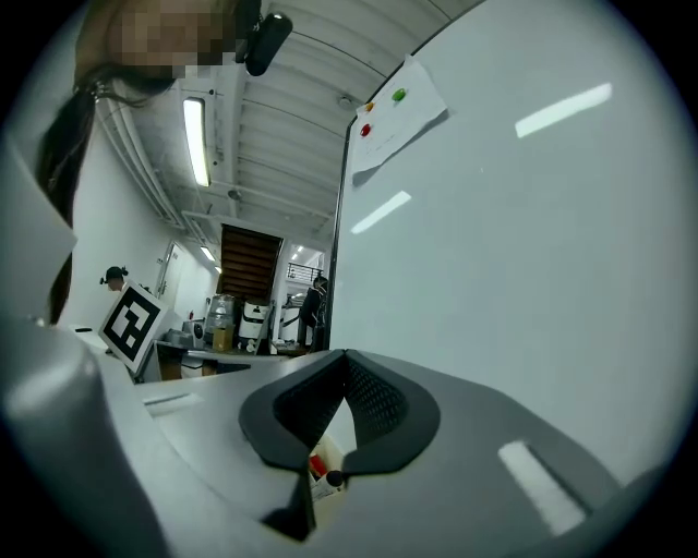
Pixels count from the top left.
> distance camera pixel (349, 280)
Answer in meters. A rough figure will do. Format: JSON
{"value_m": 0.22}
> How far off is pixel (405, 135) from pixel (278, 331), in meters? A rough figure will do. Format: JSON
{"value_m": 3.02}
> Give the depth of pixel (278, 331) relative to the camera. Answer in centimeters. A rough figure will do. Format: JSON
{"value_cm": 264}
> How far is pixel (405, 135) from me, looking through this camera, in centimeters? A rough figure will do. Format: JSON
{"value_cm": 17}
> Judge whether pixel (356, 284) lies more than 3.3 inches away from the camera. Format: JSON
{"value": true}
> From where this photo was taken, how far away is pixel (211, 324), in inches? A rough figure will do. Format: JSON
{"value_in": 102}
